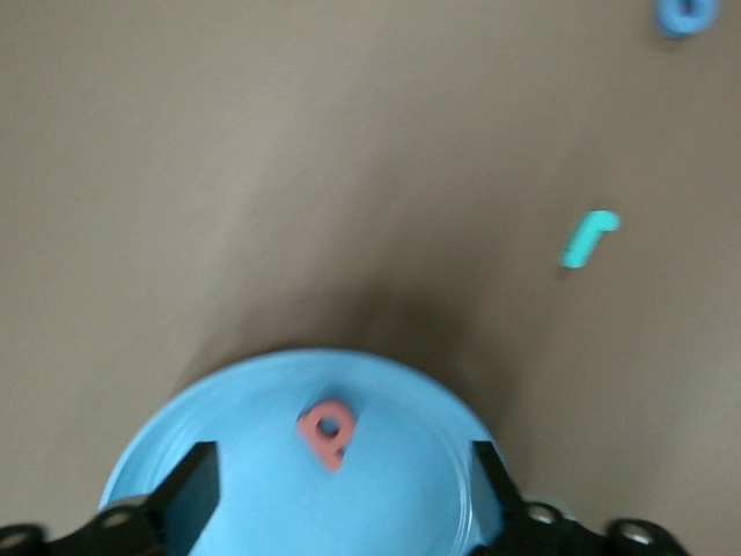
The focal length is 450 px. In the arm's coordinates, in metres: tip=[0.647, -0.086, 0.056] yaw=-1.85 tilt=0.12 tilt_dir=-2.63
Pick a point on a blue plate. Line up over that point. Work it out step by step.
Blue plate: at (400, 498)
Going straight down, the gripper lands at: (343, 394)
Error right in the image ≈ 0.027 m
Error up in the image ≈ -0.059 m
Image right, in the arm's axes = (cos(yaw), sin(yaw)) = (cos(-1.85), sin(-1.85)) = (-0.276, -0.961)
Image up, in the arm's axes = (-sin(yaw), cos(yaw)) = (0.961, -0.276)
Move = error right * image right + error up * image up = 0.027 * (-0.276, -0.961) + (-0.059) * (0.961, -0.276) = (-0.064, -0.010) m
Target = tip + move = (0.647, -0.086) + (-0.064, -0.010) = (0.583, -0.096) m
Length of the move = sqrt((-0.064)^2 + (-0.010)^2) = 0.065 m
Lined up before the move (within 0.02 m)? 0.065 >= 0.02, so no
